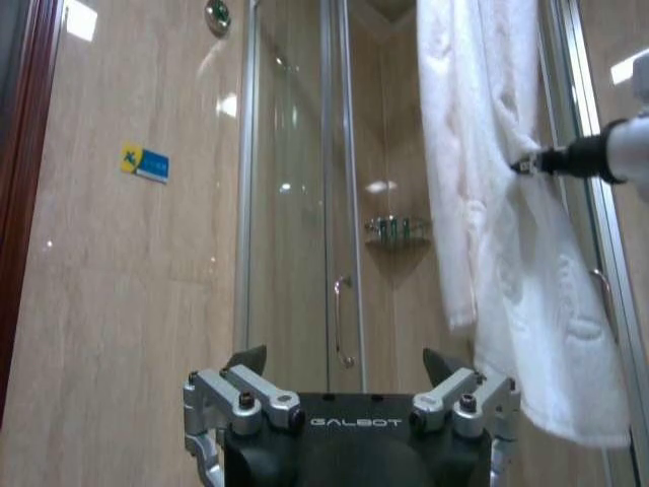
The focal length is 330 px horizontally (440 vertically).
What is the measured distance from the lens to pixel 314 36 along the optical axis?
3.062ft

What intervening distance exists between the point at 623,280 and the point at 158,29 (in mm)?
1493

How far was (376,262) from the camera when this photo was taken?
1531 millimetres

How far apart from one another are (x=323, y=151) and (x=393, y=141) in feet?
3.104

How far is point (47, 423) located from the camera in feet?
2.201

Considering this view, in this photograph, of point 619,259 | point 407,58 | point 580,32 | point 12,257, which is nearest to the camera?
point 12,257

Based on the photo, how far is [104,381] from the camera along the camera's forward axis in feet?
2.453

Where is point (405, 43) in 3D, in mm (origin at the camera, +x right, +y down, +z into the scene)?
(381, -799, 1733)

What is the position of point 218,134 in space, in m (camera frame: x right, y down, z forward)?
(-0.363, -0.269, 1.054)

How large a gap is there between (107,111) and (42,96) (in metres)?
0.130

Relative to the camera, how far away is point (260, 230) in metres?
1.067

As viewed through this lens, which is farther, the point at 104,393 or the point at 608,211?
the point at 608,211

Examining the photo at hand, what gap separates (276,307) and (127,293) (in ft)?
1.328

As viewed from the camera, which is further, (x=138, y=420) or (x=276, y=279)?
(x=276, y=279)

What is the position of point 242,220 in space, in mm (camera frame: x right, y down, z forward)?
(-282, -62, 1043)

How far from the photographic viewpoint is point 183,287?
2.956 ft

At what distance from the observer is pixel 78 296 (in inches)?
29.12

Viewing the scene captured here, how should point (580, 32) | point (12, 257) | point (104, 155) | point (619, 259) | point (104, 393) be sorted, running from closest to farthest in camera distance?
point (12, 257), point (104, 393), point (104, 155), point (619, 259), point (580, 32)

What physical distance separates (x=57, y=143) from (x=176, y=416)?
56.6cm

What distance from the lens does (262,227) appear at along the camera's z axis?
3.530ft

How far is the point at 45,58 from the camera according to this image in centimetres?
75.4

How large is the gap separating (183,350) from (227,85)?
653mm
